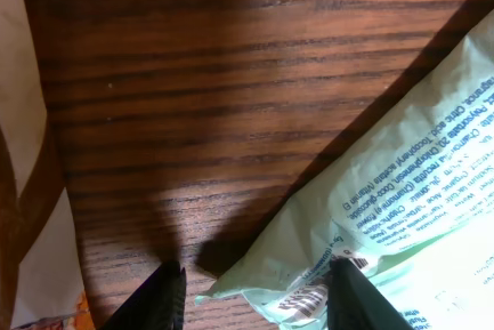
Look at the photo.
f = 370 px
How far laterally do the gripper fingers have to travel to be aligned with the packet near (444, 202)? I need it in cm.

right 4.4 centimetres

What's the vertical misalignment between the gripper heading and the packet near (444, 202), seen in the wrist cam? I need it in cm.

up 2.5 centimetres

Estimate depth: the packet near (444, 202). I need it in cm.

about 8.3 centimetres

